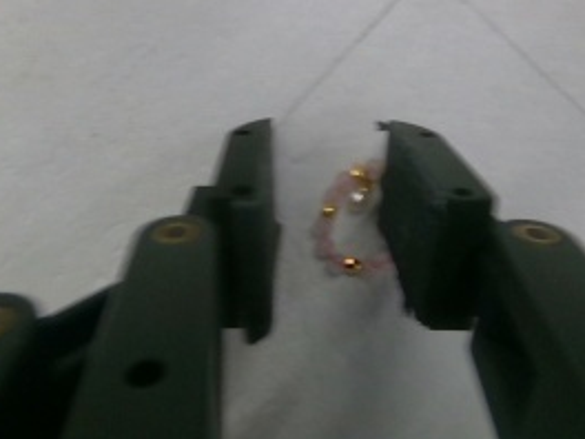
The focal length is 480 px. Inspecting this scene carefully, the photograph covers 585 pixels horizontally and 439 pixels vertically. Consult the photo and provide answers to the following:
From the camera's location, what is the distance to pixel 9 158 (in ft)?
0.343

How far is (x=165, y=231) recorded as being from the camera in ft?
0.246

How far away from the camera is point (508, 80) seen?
0.108 meters

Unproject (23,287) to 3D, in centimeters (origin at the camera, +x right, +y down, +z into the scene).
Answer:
(-5.8, 1.5, 10.5)

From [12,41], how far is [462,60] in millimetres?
100

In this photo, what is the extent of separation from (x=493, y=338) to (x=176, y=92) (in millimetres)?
80

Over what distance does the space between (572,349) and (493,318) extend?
1.8 cm

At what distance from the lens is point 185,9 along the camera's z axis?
106 mm

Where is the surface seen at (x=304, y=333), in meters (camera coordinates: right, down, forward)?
(0.003, 0.025, 0.107)

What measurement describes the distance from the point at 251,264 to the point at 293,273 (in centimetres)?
3.1

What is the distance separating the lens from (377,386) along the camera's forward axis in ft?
0.351

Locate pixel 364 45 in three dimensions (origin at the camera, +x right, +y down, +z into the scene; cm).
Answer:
(1.6, -3.9, 10.7)

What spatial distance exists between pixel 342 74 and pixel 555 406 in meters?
0.077

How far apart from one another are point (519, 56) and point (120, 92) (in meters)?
0.090

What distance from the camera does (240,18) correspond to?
106 millimetres

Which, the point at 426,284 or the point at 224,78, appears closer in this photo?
the point at 426,284

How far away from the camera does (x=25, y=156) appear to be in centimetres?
10.5

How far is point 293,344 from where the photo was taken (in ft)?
0.349

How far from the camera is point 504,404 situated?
68mm

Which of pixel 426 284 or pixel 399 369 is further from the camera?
pixel 399 369

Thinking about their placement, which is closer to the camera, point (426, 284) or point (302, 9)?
point (426, 284)
